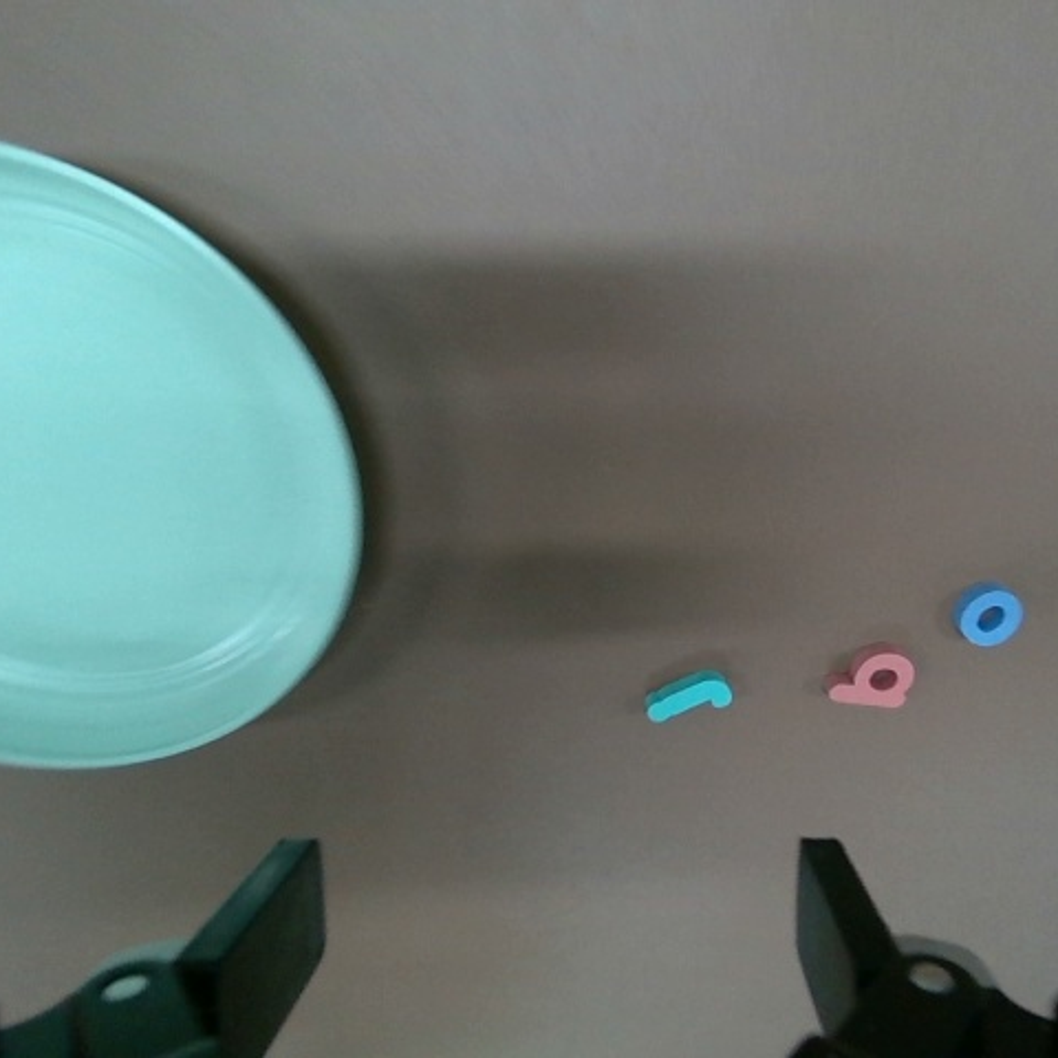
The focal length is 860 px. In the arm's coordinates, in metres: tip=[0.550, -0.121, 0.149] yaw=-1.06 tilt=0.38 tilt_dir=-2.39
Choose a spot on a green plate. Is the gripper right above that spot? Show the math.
Green plate: pixel (131, 479)
Where the gripper would land: (542, 527)
Offset right in the image ≈ -0.131 m
Offset up in the image ≈ 0.028 m
Image right, in the arm's axes = (cos(yaw), sin(yaw)) = (cos(-1.06), sin(-1.06)) = (0.489, -0.872)
Image up, in the arm's axes = (-sin(yaw), cos(yaw)) = (0.872, 0.489)
Move = offset right × image right + offset up × image up = -0.131 × (0.489, -0.872) + 0.028 × (0.872, 0.489) = (-0.040, 0.128) m
New position = tip + move = (0.550, -0.121) + (-0.040, 0.128) = (0.510, 0.007) m
Distance to move = √((-0.040)² + 0.128²) = 0.134 m
Lined up (within 0.02 m)? 0.134 ≥ 0.02, so no
